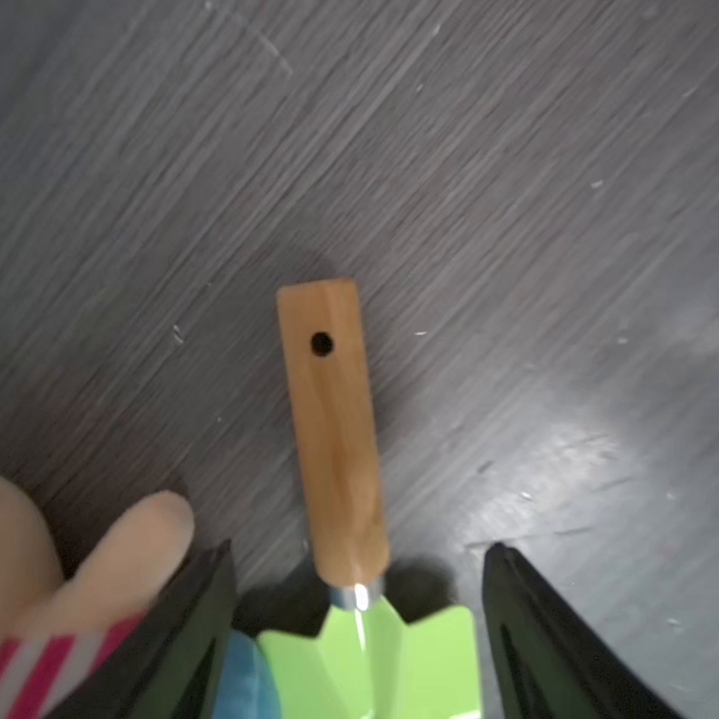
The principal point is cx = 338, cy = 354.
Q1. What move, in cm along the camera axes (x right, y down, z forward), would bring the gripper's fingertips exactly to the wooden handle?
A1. -0.8, -5.9, 0.3

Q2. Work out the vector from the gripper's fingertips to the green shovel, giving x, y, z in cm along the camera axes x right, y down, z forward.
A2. 0.9, 4.3, 3.0

